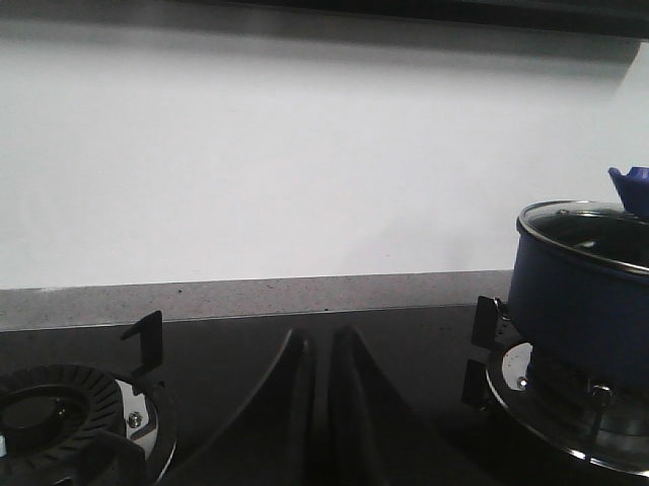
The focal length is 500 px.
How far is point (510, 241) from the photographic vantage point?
67.3 cm

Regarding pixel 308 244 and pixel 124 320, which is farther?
pixel 308 244

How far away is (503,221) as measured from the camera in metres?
0.66

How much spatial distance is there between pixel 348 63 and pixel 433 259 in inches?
10.92

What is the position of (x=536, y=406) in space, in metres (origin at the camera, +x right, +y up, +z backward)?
(0.167, -0.145, -0.398)

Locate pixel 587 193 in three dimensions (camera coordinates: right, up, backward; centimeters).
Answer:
(34.8, 3.8, -66.8)

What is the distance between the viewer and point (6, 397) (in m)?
0.34

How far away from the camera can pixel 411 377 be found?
1.447ft

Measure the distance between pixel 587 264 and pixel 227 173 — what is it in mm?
373

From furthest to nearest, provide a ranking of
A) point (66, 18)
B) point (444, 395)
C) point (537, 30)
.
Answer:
point (537, 30)
point (66, 18)
point (444, 395)

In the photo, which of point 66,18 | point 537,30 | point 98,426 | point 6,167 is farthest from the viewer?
point 537,30

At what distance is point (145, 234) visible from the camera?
1.852ft

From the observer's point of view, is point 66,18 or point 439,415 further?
point 66,18

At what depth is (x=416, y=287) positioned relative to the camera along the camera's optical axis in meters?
0.62

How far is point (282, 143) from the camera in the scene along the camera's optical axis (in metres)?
0.56

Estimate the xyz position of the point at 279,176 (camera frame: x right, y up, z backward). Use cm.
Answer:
(-5.3, 5.3, -57.4)

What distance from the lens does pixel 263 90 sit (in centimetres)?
53.7

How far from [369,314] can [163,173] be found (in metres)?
0.27

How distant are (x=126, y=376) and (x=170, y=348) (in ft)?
0.20

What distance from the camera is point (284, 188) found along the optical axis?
581 millimetres

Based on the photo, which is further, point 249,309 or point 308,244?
point 308,244

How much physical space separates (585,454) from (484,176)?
0.35 m

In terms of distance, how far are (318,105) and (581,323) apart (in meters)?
0.34
